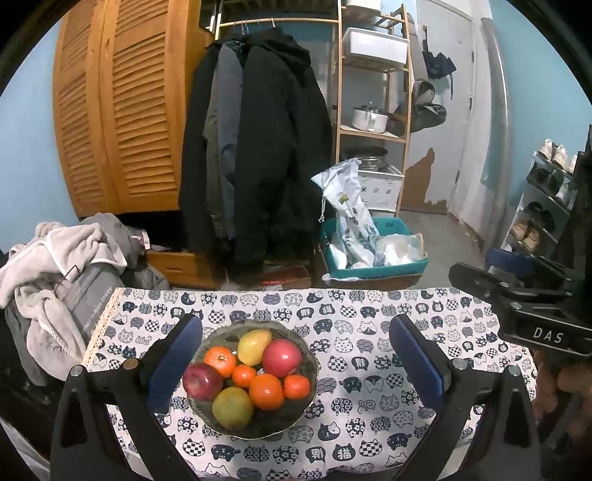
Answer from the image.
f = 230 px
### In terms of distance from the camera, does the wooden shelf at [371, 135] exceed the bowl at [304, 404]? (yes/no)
yes

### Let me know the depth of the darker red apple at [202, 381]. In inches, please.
Roughly 11.8 inches.

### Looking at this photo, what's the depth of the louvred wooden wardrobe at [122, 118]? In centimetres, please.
53.0 centimetres or so.

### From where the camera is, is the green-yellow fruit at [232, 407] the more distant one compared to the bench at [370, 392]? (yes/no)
no

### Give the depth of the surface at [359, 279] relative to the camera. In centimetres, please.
Somewhere near 66.8 centimetres.

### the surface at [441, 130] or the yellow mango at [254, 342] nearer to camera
The yellow mango at [254, 342], I think.

